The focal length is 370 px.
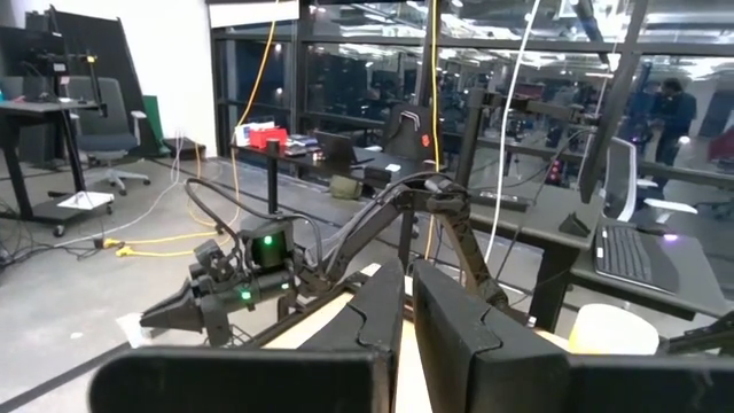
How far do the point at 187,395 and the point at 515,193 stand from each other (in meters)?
1.423

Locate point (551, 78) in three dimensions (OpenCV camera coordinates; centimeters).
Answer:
(161.1, -117.4, 328.9)

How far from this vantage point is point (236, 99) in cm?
496.6

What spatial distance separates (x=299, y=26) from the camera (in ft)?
13.831

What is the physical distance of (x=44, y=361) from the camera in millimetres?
1695

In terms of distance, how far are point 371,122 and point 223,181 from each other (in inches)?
73.13

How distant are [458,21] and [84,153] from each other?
369.0cm

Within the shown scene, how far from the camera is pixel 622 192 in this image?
232.5 centimetres

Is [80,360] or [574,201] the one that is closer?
[574,201]

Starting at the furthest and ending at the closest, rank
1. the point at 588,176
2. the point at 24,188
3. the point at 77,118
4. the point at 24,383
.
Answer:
the point at 77,118 > the point at 24,188 > the point at 24,383 > the point at 588,176

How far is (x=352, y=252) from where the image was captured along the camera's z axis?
59.8 centimetres

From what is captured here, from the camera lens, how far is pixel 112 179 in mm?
3734

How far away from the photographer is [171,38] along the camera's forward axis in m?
4.595

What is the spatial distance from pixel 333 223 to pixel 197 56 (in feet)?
10.332

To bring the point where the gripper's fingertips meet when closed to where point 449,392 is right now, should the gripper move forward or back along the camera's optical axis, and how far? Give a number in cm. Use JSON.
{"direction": "back", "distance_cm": 3.9}

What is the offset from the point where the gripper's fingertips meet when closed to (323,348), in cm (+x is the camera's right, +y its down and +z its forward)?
(-1.7, 0.3, -5.2)

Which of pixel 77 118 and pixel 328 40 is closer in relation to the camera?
pixel 77 118

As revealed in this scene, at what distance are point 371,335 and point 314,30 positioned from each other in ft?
15.118

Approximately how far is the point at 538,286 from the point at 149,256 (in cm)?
260.8

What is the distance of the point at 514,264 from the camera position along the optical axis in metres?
2.992

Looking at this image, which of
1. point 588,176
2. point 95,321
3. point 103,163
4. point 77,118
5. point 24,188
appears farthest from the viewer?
point 103,163

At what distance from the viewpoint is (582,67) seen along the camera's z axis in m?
3.149

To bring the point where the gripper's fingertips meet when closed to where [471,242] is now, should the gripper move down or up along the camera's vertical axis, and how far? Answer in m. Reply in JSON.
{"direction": "down", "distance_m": 0.039}

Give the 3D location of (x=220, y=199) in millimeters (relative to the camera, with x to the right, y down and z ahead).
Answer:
(-1557, -115, 3851)

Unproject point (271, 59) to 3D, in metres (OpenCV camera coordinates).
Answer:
(-1.209, -1.838, 4.498)

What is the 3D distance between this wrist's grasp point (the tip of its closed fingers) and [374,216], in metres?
0.490

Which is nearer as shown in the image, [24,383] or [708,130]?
[24,383]
